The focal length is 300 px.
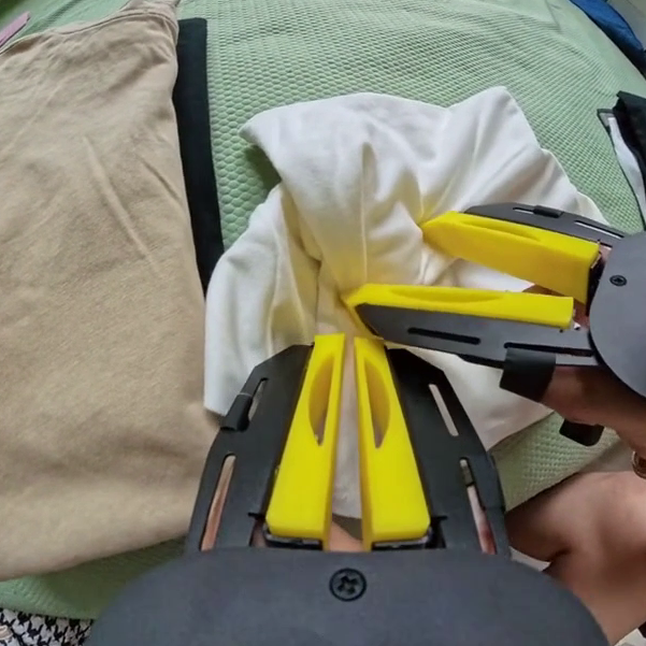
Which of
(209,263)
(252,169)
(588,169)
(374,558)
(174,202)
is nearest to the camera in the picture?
(374,558)

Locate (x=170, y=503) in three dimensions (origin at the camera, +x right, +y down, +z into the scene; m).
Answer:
(-0.084, 0.093, 0.132)

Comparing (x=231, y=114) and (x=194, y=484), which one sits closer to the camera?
(x=194, y=484)

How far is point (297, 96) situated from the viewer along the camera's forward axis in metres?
0.26

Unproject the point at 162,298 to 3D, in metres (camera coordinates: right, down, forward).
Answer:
(-0.082, -0.014, 0.144)

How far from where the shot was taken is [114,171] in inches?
5.64

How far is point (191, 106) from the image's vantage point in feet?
0.67

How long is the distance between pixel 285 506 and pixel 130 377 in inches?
4.47

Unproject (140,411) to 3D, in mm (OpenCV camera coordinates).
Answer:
(-91, 41, 131)

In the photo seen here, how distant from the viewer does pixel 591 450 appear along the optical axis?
0.26 metres

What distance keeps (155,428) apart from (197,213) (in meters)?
0.14

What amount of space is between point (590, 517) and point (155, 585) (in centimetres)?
47.2

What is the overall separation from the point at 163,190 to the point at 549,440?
397 mm

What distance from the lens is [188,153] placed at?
0.651ft

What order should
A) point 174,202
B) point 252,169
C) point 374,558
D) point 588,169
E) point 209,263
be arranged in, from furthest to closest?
point 588,169, point 252,169, point 209,263, point 174,202, point 374,558

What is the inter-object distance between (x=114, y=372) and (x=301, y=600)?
0.14 meters

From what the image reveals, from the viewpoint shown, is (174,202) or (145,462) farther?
(174,202)

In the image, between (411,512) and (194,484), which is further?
(194,484)

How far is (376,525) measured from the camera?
57 millimetres

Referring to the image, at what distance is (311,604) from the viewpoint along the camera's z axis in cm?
3.9

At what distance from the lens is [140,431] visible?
0.13m

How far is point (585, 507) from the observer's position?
0.25 m

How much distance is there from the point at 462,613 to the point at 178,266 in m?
0.17
